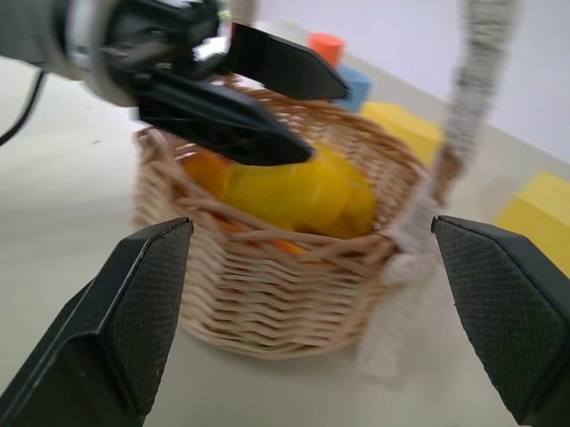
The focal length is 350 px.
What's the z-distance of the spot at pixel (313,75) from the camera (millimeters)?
Estimated at 183 millimeters.
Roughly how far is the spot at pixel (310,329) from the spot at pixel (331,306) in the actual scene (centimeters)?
Close to 2.0 centimeters.
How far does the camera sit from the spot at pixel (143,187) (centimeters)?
Around 18.2 centimeters.
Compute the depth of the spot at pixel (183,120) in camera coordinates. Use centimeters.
I'd say 12.5 centimeters.
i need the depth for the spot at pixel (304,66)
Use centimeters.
Close to 18.2 centimeters.
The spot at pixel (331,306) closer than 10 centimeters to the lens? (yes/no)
No
